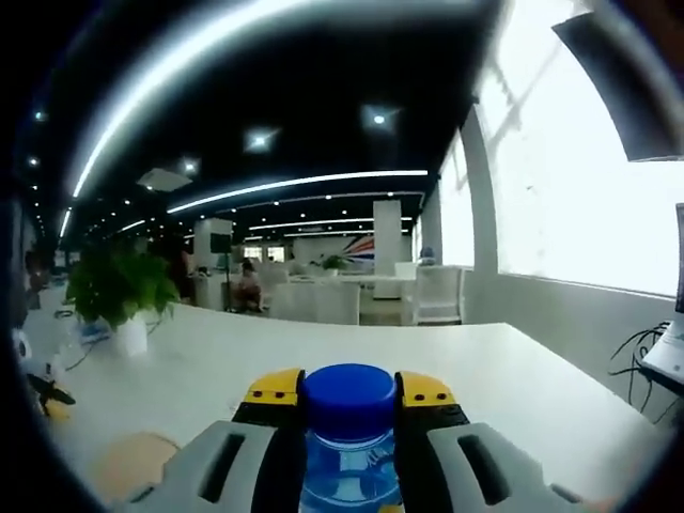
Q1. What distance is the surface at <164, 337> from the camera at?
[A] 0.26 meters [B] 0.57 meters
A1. [B] 0.57 meters

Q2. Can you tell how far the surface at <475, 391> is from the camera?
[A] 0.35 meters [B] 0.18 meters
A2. [A] 0.35 meters

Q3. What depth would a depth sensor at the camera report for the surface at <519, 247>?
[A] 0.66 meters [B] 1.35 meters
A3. [B] 1.35 meters

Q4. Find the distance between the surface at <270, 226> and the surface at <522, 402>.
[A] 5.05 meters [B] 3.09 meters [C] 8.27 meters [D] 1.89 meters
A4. [A] 5.05 meters

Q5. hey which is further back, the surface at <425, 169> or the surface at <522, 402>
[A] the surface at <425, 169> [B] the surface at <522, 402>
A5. [A] the surface at <425, 169>

